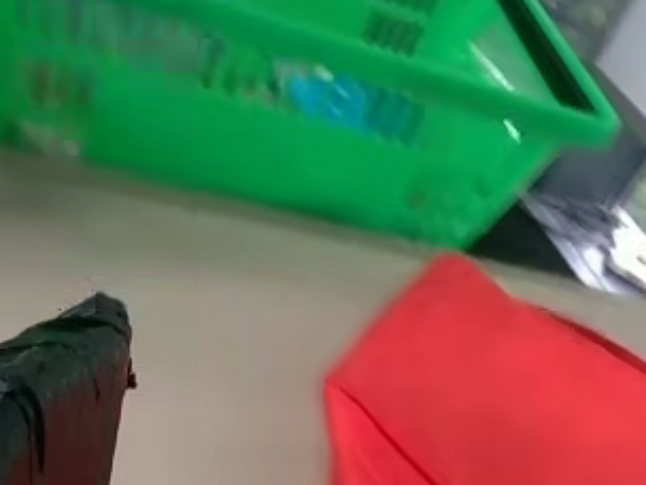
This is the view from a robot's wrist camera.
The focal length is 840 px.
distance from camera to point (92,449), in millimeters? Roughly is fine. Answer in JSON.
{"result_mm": 85}
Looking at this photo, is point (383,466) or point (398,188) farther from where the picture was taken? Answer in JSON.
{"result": "point (398,188)"}
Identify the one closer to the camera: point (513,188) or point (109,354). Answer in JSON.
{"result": "point (109,354)"}
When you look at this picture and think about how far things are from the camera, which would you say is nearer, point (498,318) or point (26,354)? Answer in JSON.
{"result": "point (26,354)"}
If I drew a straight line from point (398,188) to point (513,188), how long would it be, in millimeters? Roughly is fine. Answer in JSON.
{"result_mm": 67}
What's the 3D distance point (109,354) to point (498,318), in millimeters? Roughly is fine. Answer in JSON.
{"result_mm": 377}
